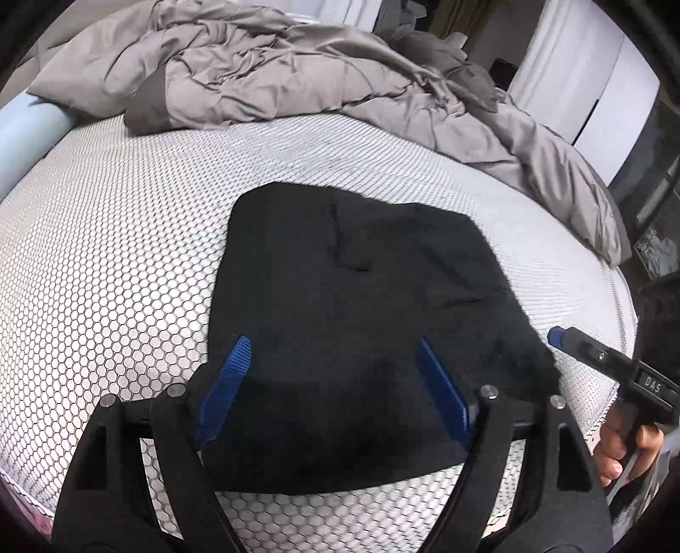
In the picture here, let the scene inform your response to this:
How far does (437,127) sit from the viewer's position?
0.559 meters

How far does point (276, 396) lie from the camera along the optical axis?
0.557 feet

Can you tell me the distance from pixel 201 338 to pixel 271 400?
3.07 inches

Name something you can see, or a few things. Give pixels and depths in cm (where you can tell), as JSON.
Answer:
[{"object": "bed", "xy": [106, 255]}, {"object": "grey quilt", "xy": [298, 72], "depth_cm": 46.9}]

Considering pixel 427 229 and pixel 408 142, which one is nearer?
pixel 427 229

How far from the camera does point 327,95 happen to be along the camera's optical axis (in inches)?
20.43

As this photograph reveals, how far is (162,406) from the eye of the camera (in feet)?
0.198

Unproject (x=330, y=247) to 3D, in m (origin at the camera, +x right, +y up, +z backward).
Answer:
(-0.002, 0.025, -0.277)

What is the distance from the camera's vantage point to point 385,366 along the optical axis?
204 mm

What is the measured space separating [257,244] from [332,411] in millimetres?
171

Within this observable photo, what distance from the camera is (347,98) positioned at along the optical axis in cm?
54.7

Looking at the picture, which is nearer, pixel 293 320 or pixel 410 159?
pixel 293 320

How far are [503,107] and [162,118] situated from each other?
829 mm

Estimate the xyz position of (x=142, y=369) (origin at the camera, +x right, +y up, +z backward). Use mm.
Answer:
(-152, -79, -157)

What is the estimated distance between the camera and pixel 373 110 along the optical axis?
56.2 cm

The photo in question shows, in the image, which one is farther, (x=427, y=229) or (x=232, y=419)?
(x=427, y=229)

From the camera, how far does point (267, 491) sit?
0.406ft

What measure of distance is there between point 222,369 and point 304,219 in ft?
0.743
